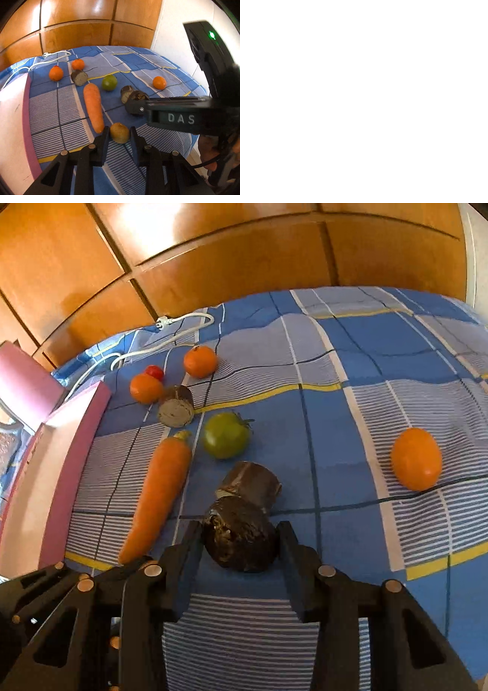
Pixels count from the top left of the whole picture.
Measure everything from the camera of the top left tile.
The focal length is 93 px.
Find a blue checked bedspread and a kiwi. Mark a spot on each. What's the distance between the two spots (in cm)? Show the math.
Blue checked bedspread: at (150, 63), depth ≈ 34.5 cm
Kiwi: at (119, 132), depth ≈ 10.9 cm
Difference in the image plane ≈ 24.5 cm
Depth difference = 34.5 − 10.9 = 23.6 cm
Total distance = √(difference in the image plane² + depth difference²) = √(24.5² + 23.6²) = 34.0 cm
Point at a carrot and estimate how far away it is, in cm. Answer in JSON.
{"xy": [93, 107], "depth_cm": 13.1}
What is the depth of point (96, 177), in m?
0.081
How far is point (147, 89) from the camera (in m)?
0.207
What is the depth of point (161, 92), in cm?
20.9
